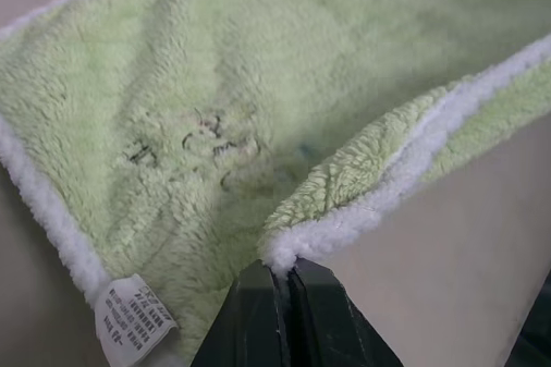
the little white label, width
(in cm) Round it.
Answer:
2 cm
Depth to the little white label, please. (in cm) Round it.
Answer:
11 cm
